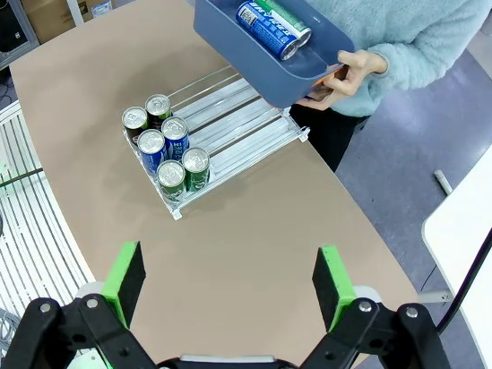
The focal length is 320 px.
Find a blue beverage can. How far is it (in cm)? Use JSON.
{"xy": [175, 129], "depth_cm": 61.1}
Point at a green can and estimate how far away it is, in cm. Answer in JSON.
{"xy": [290, 21], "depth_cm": 56.8}
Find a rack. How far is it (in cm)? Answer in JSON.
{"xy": [233, 123], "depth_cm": 78.2}
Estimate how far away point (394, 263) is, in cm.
68.1
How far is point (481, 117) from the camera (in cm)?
205.5
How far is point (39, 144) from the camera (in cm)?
72.6
